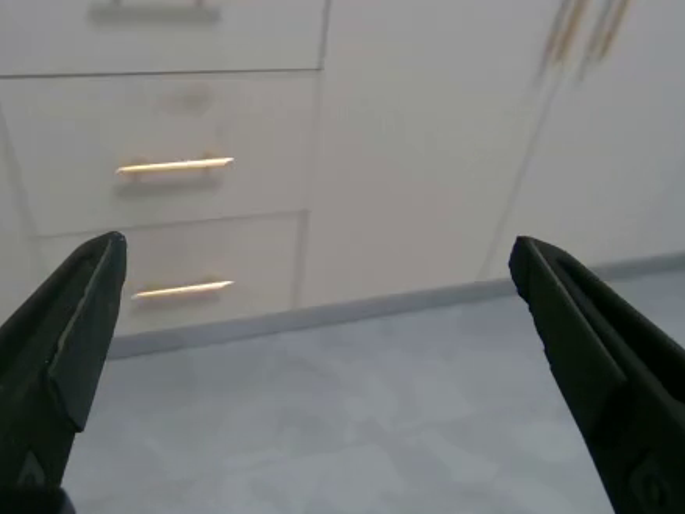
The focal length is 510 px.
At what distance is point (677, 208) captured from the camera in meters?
1.31

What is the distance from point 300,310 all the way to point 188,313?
0.23 m

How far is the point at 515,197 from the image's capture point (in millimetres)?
1058

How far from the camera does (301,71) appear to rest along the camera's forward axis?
712mm

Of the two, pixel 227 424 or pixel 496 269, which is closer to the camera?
pixel 227 424

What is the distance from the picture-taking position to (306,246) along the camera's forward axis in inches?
35.96

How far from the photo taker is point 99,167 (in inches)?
26.34

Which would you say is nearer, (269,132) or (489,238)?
(269,132)

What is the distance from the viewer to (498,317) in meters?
1.16

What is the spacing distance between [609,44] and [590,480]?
2.413 ft

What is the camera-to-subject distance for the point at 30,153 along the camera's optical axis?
0.62 meters

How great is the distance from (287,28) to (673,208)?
107.6 centimetres

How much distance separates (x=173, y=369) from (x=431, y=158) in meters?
0.59

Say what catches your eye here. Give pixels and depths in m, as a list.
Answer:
- drawer fronts (170, 167): 0.702 m

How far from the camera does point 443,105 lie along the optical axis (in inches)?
33.30

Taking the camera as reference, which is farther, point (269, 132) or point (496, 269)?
point (496, 269)

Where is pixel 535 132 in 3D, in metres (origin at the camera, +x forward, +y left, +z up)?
(0.969, -0.346, 0.225)

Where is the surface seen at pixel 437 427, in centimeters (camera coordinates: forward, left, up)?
(92.3, -16.6, -30.1)
